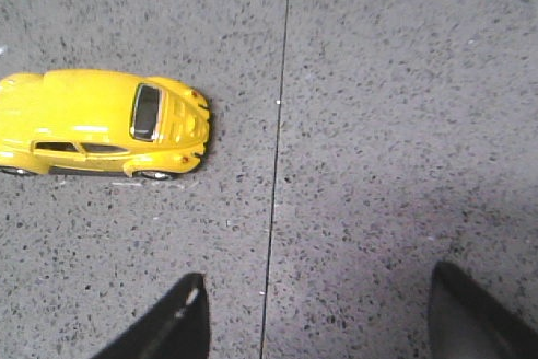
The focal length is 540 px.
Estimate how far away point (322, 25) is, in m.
0.282
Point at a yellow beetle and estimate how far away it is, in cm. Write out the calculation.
Location: (60, 122)
Opposite edges: (93, 169), (96, 70)
Size in pixels = √((96 - 93)² + (169 - 70)²) = 99 px
Physical size ≈ 4.5 cm
Depth = focal length × physical size / size in pixels = 540 × 4.5 / 99 = 24.5 cm
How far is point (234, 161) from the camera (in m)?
0.262
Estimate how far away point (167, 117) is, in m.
0.242
